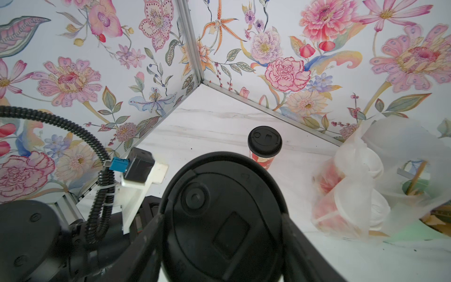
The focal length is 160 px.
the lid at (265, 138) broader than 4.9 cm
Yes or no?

yes

